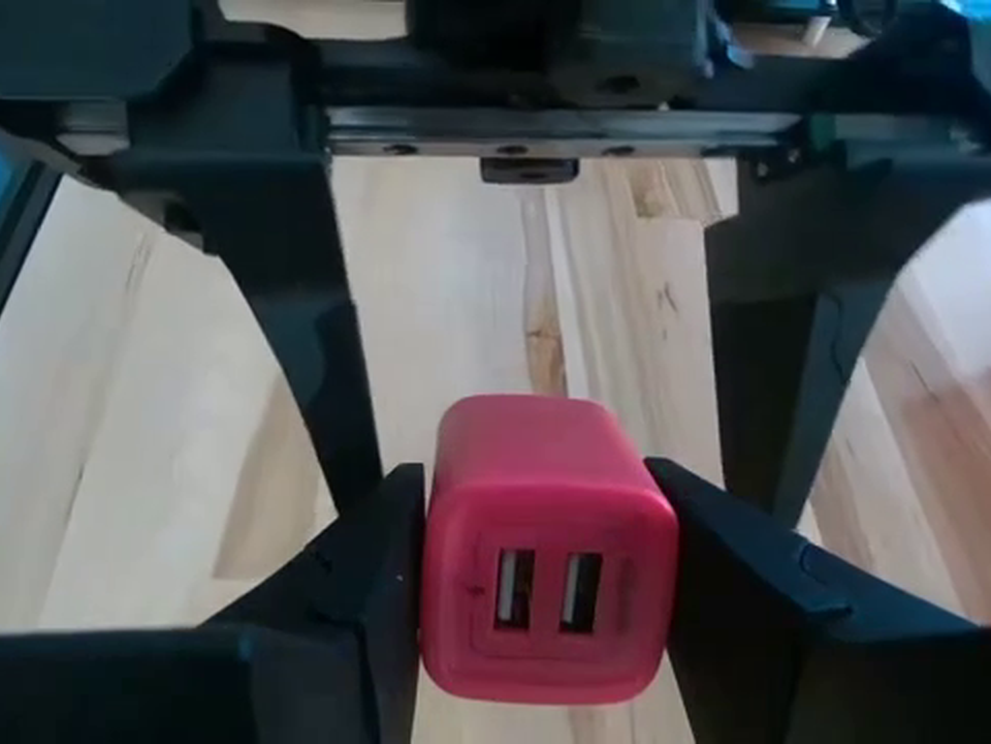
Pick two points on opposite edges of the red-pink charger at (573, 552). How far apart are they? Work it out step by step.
True size: about 3.1 cm
Opposite edges: (426, 541), (675, 561)
Size in pixels = sqrt((675 - 426)^2 + (561 - 541)^2) = 250 px
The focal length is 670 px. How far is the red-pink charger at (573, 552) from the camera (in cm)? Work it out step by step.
Depth = focal length * true size / size in pixels = 670 * 3.1 / 250 = 8.3 cm
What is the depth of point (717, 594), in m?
0.076
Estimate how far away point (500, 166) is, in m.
0.126
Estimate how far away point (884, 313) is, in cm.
30.3
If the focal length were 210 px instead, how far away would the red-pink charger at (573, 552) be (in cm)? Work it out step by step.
Depth = focal length * true size / size in pixels = 210 * 3.1 / 250 = 2.6 cm
